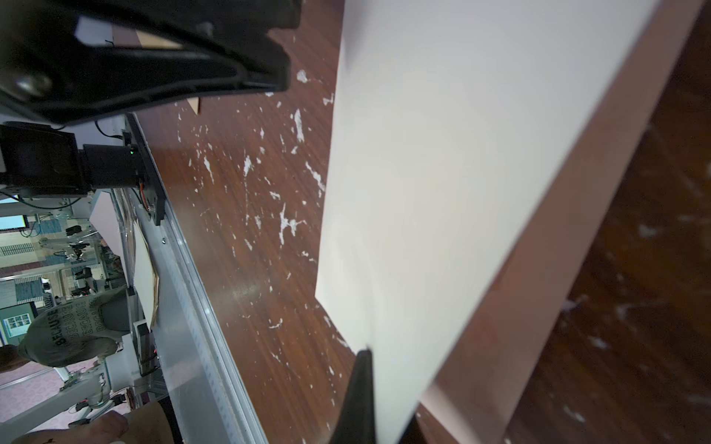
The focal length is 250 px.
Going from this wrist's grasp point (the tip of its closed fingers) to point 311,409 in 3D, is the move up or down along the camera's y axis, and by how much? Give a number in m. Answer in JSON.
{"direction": "down", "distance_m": 0.066}

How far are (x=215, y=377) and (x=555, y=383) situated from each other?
0.36 metres

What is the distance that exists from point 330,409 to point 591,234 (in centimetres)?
15.6

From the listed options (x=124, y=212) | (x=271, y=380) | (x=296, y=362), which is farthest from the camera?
(x=124, y=212)

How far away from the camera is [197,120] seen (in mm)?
233

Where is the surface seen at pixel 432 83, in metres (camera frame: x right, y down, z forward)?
(0.018, -0.033, 0.063)

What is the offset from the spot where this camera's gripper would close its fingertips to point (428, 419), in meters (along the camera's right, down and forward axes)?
(0.027, 0.025, 0.007)

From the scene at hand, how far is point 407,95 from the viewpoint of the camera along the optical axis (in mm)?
70

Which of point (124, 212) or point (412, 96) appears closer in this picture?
point (412, 96)

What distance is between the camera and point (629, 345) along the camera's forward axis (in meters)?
0.07

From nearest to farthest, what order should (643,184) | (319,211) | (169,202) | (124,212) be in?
1. (643,184)
2. (319,211)
3. (169,202)
4. (124,212)

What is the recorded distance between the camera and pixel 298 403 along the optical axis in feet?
0.58

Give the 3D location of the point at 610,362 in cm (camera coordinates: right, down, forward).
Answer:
(6.9, 3.6, 6.9)

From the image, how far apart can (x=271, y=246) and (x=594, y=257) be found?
0.17 meters

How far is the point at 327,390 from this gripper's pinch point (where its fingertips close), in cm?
7.5

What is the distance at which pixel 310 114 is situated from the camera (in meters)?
0.13

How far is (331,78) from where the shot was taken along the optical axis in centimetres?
11.7

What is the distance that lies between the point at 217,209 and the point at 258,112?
105 mm

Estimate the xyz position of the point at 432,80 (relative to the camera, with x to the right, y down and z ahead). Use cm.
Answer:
(1.8, -3.4, 6.3)

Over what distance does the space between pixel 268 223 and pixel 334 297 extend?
0.08 m

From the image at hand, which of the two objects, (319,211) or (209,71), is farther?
(319,211)

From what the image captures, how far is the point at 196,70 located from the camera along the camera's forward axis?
0.270 feet

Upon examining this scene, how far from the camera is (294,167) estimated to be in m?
0.15

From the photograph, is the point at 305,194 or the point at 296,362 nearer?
the point at 305,194

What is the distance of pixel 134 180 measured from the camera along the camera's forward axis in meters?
0.39

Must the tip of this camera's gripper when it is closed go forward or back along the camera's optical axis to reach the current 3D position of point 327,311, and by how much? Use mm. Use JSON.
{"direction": "forward", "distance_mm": 46}

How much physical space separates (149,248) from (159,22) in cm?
54.4
